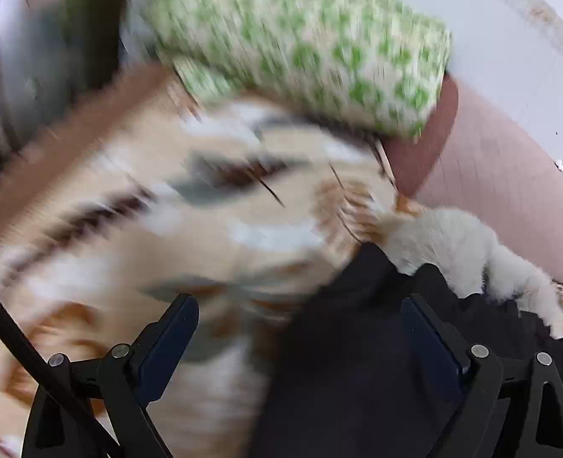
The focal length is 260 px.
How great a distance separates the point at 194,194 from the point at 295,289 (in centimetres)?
15.4

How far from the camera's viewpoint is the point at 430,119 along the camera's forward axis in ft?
1.24

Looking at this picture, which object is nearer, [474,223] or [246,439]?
[246,439]

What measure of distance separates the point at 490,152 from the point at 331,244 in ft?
1.24

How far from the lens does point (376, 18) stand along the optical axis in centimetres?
26.0

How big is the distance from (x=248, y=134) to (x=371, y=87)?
18.5 cm

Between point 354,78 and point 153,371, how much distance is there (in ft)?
1.18

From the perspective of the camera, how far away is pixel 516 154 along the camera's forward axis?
349 millimetres

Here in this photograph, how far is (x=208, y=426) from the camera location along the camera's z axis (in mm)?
153

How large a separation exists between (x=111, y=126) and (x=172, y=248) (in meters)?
0.24

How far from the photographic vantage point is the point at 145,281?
21.0 cm

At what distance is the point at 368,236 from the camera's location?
31.5 cm

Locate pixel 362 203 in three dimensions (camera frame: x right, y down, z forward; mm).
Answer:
(113, -36, 350)

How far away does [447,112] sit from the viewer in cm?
36.7

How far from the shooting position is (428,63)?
0.865 ft

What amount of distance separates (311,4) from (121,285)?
0.42 metres

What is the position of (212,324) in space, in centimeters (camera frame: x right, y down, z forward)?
(-6.0, 8.1, 20.7)

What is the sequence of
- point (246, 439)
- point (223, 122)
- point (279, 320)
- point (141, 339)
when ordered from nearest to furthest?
point (141, 339) → point (246, 439) → point (279, 320) → point (223, 122)

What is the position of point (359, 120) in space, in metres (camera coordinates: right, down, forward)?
(0.114, -0.161, 0.350)

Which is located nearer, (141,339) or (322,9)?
(141,339)

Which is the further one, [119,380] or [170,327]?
[170,327]

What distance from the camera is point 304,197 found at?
1.067ft

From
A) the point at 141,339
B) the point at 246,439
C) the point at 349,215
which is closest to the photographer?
the point at 141,339
